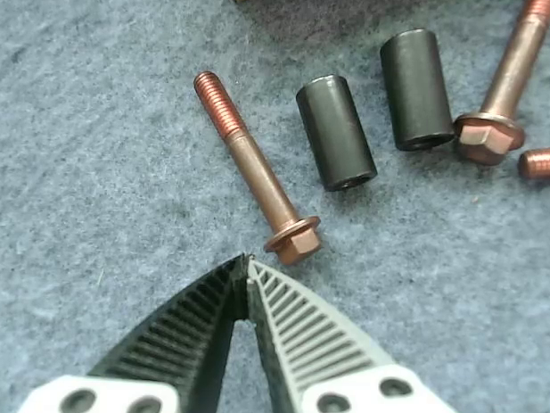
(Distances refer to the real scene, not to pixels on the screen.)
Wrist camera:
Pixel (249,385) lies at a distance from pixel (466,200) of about 3.7 in.
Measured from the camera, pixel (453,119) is 5.3 in away.
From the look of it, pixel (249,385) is 5.4 in from the camera.
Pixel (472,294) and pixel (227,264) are 3.1 in apart.
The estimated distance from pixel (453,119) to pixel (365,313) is 2.8 in.
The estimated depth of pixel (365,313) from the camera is 5.2 in.
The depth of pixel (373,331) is 5.2 in.
